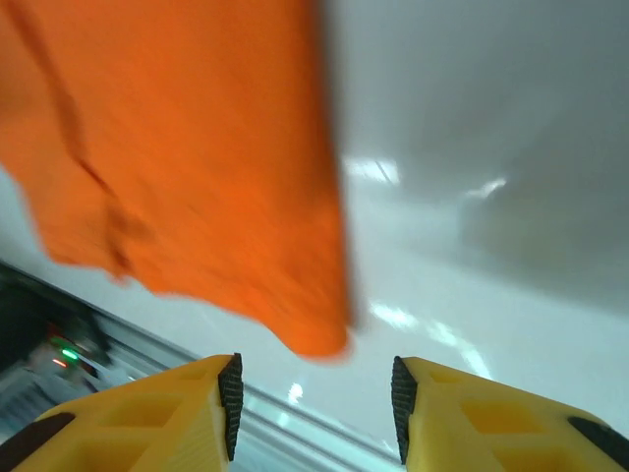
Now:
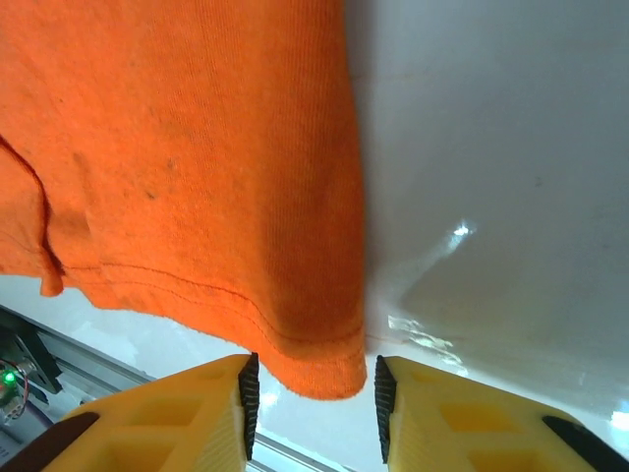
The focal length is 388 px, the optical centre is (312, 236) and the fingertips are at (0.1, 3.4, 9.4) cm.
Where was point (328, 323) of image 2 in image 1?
[317, 303]
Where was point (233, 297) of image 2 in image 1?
[255, 285]
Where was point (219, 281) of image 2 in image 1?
[244, 273]
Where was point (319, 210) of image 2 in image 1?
[307, 223]
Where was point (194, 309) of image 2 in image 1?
[226, 293]
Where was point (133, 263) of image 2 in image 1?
[183, 260]
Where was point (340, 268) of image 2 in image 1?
[326, 265]
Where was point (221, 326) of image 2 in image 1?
[247, 308]
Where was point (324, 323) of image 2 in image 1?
[318, 304]
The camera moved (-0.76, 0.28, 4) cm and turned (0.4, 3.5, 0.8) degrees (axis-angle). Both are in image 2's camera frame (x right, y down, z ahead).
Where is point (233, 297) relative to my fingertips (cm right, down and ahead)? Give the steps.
In image 1: (255, 285)
Lens distortion: small
Without the rotation = (255, 285) rotated by (-0.4, -3.5, -0.8) degrees = (231, 289)
Parallax in y = 289 − 297 = -8 px, too small to triangulate
Depth by eye ≈ 11.6 cm
Right of the camera = (x − centre x) × depth / focal length = (233 − 312) × 11.6 / 388 = -2.4 cm
Down from the camera = (y − centre y) × depth / focal length = (297 − 236) × 11.6 / 388 = 1.8 cm
From the fingertips = (right, down, depth) − fingertips = (-2.4, 1.8, 11.6) − (0.1, 3.4, 9.4) = (-2.5, -1.6, 2.2) cm
Would the fingertips close on that exact spot? no
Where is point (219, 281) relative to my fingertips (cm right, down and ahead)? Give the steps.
In image 1: (244, 273)
Lens distortion: small
Without the rotation = (244, 273) rotated by (-0.4, -3.5, -0.8) degrees = (220, 277)
Parallax in y = 277 − 281 = -4 px, too small to triangulate
Depth by eye ≈ 11.6 cm
Right of the camera = (x − centre x) × depth / focal length = (219 − 312) × 11.6 / 388 = -2.8 cm
Down from the camera = (y − centre y) × depth / focal length = (281 − 236) × 11.6 / 388 = 1.3 cm
From the fingertips = (right, down, depth) − fingertips = (-2.8, 1.3, 11.6) − (0.1, 3.4, 9.4) = (-2.9, -2.1, 2.2) cm
Would the fingertips close on that exact spot? no
